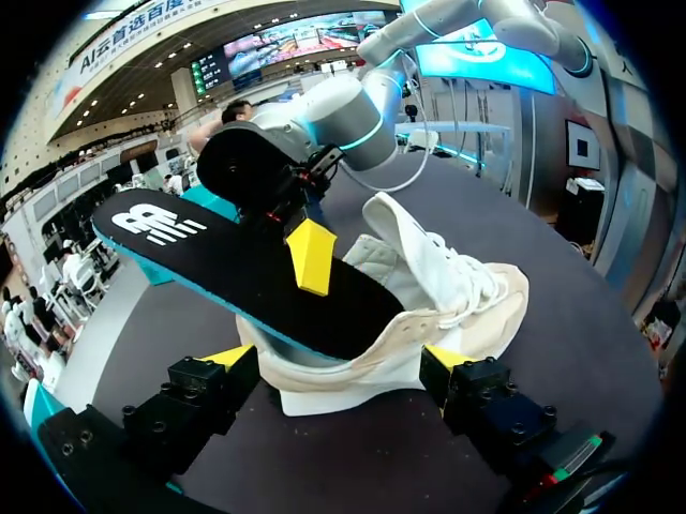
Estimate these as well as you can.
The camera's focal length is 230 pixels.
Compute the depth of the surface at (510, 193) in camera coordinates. Maybe 63.0 inches.
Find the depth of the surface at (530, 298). Close to 8.6 inches.
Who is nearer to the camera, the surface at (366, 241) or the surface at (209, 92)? Closer: the surface at (366, 241)
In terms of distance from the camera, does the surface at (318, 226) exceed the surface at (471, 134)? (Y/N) N
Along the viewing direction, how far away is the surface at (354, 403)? It's roughly 6.8 inches from the lens.
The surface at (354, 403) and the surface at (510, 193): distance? Best guess: 88.9 inches.
